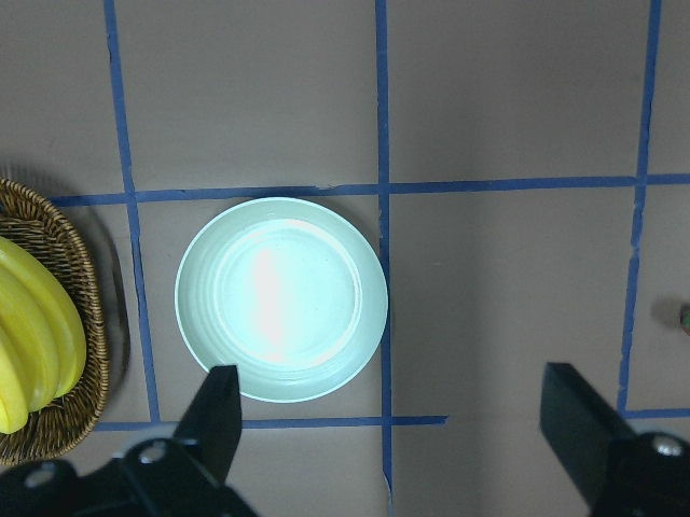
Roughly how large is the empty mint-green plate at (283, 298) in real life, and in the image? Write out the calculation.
True size ≈ 19.9 cm
Opposite edges: (175, 299), (387, 299)
Apparent size = 387 - 175 = 212 px
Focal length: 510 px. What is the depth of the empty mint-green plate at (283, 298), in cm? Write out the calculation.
Distance = focal length * true size / apparent size = 510 * 19.9 / 212 = 47.9 cm
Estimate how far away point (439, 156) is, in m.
0.47
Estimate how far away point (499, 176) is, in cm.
46.9
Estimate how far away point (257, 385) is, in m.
0.50
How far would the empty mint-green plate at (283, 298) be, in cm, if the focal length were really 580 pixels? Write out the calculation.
Distance = focal length * true size / apparent size = 580 * 19.9 / 212 = 54.4 cm
